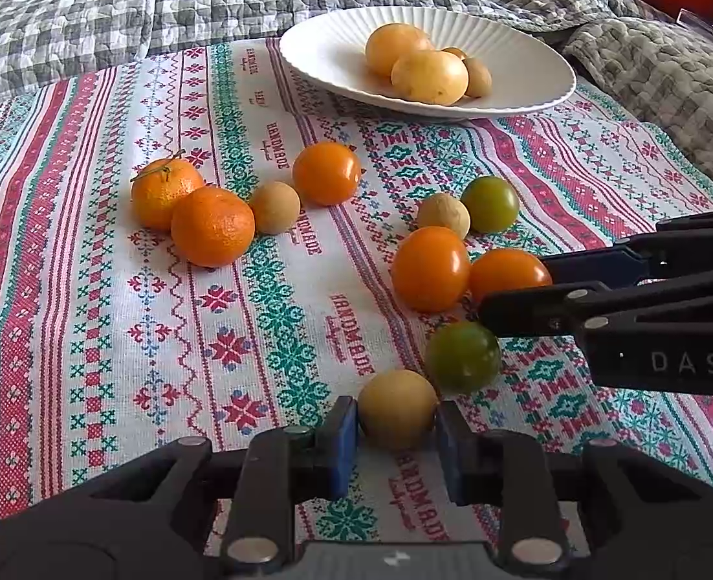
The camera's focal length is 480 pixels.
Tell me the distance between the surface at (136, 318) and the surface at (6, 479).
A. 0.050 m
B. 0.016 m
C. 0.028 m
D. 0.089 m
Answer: D.
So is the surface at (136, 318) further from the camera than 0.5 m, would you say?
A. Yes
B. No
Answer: B.
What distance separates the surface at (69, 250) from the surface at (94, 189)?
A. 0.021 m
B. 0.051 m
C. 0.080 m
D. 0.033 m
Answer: B.
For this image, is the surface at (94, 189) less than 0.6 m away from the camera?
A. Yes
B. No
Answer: A.
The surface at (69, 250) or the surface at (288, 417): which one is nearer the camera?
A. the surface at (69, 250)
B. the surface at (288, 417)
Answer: B.
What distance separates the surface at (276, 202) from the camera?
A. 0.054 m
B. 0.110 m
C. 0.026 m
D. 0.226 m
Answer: D.
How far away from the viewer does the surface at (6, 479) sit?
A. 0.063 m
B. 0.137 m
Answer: B.
